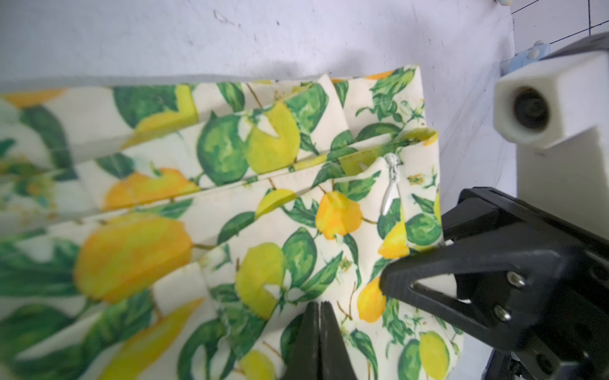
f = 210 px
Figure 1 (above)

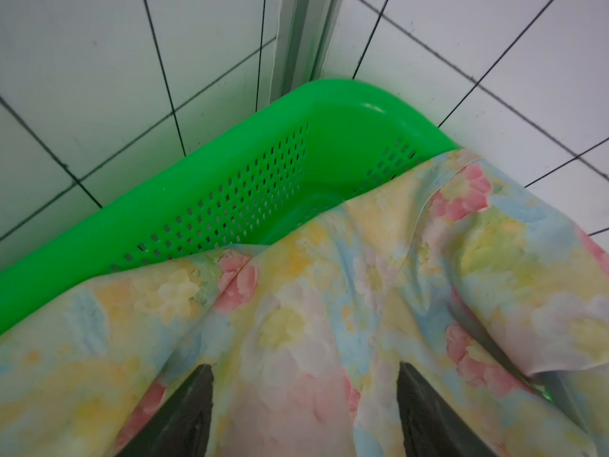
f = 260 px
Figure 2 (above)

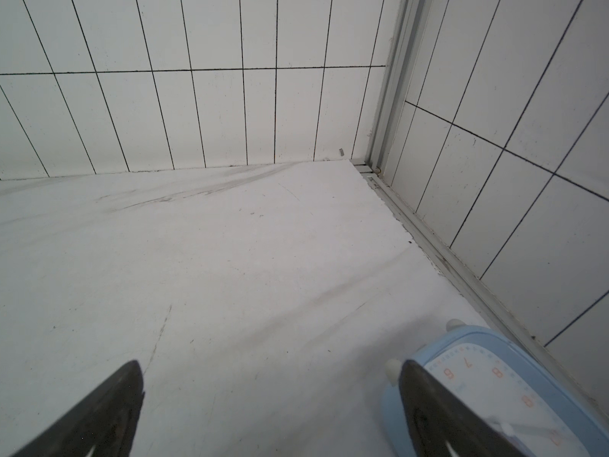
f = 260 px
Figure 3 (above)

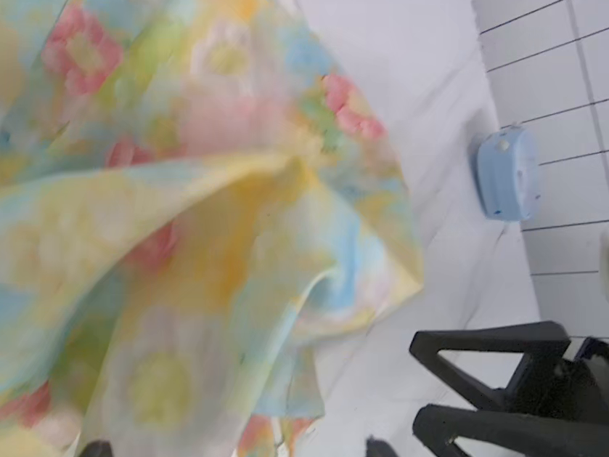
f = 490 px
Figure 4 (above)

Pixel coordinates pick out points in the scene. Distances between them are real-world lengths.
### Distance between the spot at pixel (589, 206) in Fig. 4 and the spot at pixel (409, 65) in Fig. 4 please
Close to 13.2 inches.

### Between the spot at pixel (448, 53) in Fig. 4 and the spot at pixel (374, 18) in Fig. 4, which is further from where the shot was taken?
Probably the spot at pixel (448, 53) in Fig. 4.

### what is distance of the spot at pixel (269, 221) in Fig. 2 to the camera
8.8 inches or so.

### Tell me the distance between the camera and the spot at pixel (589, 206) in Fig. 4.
It's about 26.8 inches away.

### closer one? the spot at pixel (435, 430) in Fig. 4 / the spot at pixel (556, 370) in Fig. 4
I'd say the spot at pixel (435, 430) in Fig. 4.

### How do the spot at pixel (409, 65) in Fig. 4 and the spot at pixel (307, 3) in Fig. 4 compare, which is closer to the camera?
Should be the spot at pixel (307, 3) in Fig. 4.

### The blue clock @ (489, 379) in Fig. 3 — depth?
Maybe 6.9 inches.

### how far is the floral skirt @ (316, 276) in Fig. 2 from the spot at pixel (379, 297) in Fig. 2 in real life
2.8 inches

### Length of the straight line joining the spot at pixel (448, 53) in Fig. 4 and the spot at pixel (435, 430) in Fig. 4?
It comes to 16.8 inches.

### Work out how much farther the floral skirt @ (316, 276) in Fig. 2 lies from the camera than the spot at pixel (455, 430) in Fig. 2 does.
About 2.9 inches further away.

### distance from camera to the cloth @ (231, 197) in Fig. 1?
2.8 inches, roughly.

